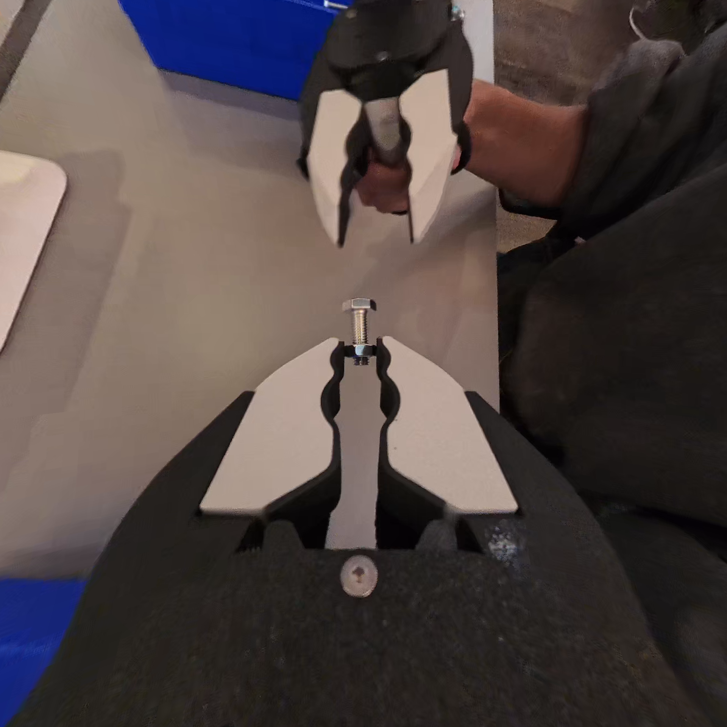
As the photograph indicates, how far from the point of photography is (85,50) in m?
0.363

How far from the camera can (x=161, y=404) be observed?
28.8 cm

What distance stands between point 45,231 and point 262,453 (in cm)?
40.3

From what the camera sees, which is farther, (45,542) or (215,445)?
(45,542)

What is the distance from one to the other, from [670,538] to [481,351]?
23.0cm

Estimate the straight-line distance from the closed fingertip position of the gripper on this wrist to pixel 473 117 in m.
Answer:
0.277

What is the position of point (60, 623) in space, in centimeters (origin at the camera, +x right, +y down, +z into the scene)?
(-17.9, 15.4, 18.1)

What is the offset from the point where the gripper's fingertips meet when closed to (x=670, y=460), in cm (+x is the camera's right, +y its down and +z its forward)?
(26.8, 9.4, 12.2)

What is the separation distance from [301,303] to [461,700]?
322 millimetres

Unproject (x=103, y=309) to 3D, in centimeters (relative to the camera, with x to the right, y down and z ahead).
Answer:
(-25.5, -5.3, 29.9)

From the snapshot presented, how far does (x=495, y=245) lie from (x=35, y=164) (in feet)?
1.693

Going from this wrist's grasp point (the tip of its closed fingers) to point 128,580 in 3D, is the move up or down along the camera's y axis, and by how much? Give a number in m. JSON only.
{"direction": "down", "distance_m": 0.046}

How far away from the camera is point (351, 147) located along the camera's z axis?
7.02 inches

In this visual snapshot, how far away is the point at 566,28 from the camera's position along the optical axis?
5.310ft

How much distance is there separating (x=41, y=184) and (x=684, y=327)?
638 mm

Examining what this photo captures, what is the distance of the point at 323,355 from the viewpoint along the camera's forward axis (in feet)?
0.367

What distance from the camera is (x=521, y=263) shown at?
470 mm

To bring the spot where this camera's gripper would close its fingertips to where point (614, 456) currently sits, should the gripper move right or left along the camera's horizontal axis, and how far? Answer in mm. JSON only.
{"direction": "right", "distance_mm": 254}

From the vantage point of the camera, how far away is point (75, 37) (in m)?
0.364

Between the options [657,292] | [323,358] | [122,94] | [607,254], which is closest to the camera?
[323,358]

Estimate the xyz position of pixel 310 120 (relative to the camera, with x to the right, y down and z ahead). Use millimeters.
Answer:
(-31, -143, 179)

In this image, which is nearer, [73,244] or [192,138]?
[73,244]

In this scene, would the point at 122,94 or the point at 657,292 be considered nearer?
the point at 657,292

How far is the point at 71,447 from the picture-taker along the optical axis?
26.9 centimetres

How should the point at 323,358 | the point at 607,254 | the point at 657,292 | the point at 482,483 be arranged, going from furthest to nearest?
the point at 607,254 > the point at 657,292 > the point at 323,358 > the point at 482,483

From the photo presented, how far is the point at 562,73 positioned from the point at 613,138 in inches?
74.38

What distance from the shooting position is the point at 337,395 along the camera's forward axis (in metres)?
0.103
